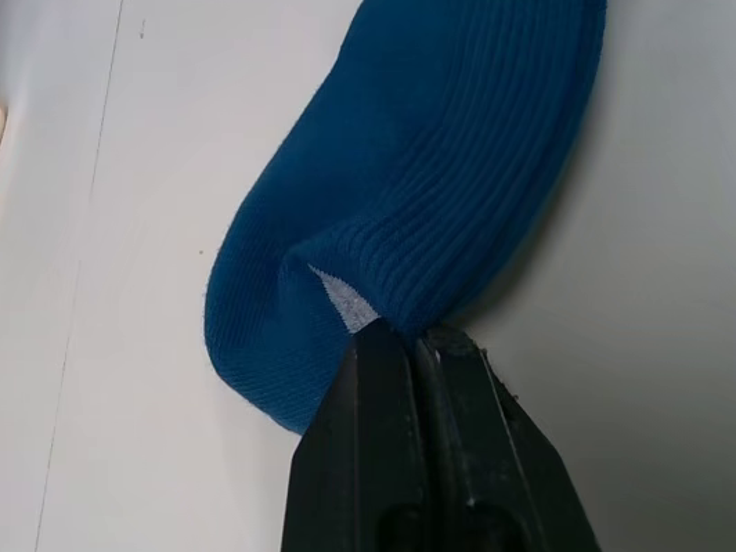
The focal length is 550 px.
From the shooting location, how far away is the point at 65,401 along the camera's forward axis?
0.181m

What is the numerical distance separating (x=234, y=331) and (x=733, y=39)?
104 mm

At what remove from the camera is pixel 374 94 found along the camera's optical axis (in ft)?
0.380

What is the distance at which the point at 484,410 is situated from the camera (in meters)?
0.070

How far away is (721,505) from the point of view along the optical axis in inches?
2.74

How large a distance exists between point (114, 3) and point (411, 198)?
247mm

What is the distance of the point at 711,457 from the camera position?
0.236ft

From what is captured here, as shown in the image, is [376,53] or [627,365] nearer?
[627,365]

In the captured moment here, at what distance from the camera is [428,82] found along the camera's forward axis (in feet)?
0.347

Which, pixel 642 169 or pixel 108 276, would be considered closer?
pixel 642 169

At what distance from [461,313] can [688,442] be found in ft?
0.121

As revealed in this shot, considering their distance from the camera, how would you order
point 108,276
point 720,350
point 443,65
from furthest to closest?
point 108,276, point 443,65, point 720,350

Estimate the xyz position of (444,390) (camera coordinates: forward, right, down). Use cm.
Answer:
(7.2, 1.0, 1.5)

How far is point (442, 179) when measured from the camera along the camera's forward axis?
0.315 feet

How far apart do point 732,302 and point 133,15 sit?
0.262 meters

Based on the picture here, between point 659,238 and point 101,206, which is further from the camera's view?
point 101,206

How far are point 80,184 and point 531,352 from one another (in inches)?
8.19

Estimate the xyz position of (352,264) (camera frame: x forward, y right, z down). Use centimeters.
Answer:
(9.9, -0.3, -0.2)

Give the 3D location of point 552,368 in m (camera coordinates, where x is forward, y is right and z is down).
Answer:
(0.086, 0.029, 0.015)

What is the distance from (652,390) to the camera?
0.256 feet

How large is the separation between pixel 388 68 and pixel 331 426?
0.260 feet

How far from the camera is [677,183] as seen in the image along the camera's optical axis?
0.276 ft

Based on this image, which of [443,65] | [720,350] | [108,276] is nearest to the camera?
[720,350]
